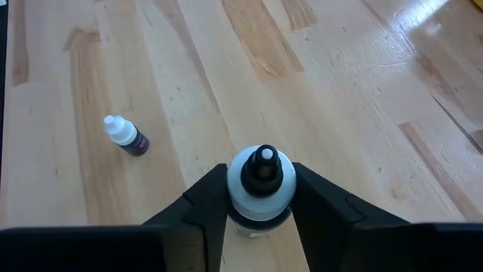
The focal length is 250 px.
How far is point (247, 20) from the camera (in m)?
0.254
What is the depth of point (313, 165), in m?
0.189
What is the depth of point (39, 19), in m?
0.272
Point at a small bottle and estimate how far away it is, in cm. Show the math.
Location: (124, 133)
Endpoints: (116, 143), (134, 125)
Apparent span = sqrt((134 - 116)^2 + (143 - 125)^2) = 25 px
Real span: about 1.7 cm
Distance = focal length * real span / apparent span = 250 * 1.7 / 25 = 17.0 cm
